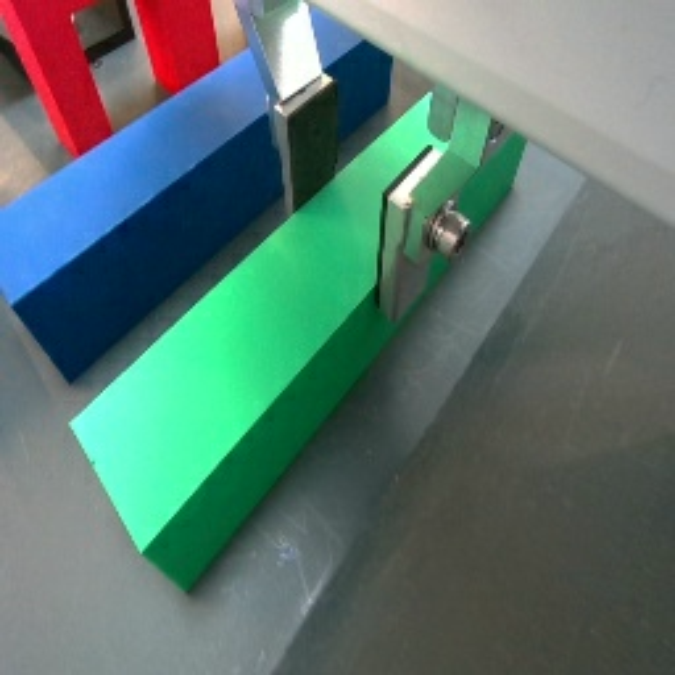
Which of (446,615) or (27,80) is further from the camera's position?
(27,80)

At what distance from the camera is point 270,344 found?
13.1 cm

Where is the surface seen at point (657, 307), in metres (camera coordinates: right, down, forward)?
(0.088, -0.006, 0.109)

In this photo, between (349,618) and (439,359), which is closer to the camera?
(349,618)

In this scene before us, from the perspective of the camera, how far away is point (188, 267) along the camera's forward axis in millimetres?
178

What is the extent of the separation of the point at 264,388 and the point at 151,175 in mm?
81

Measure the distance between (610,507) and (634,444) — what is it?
0.014 metres

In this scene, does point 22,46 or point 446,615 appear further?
point 22,46

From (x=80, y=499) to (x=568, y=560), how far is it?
0.472 feet

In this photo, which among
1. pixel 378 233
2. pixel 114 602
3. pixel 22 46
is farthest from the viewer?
pixel 22 46

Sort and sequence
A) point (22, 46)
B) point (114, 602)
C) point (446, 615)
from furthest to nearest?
1. point (22, 46)
2. point (114, 602)
3. point (446, 615)

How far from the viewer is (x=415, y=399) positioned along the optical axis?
0.155 metres

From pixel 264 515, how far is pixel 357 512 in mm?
31

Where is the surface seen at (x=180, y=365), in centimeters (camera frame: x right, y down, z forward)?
(-4.7, 0.7, 13.0)

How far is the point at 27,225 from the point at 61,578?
0.299ft

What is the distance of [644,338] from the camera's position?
0.105m

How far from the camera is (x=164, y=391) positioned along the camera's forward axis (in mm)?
126

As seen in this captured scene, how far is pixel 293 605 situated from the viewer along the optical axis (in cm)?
12.4

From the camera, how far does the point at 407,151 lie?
0.168 metres

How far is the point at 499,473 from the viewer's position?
4.16 inches

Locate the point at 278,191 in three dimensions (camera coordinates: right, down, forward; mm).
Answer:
(-25, -53, 201)

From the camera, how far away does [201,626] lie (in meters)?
0.121

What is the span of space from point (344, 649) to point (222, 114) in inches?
6.08
